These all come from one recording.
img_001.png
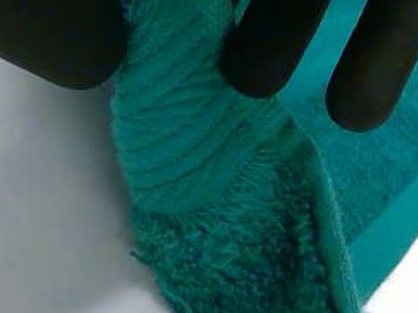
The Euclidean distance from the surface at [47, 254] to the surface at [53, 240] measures four millimetres.
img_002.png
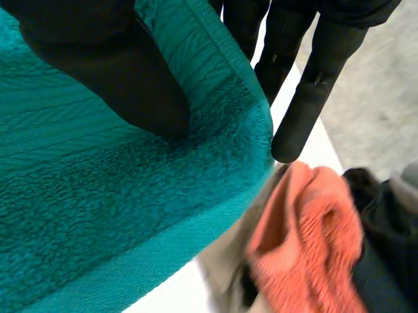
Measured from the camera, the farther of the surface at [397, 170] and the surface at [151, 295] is the surface at [397, 170].
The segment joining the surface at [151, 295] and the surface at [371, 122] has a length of five hundred sixteen millimetres.
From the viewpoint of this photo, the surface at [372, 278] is one hundred forty-nine millimetres away.
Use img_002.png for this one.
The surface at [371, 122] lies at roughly five hundred two millimetres from the camera.
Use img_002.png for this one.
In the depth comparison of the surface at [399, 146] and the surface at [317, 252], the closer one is the surface at [317, 252].
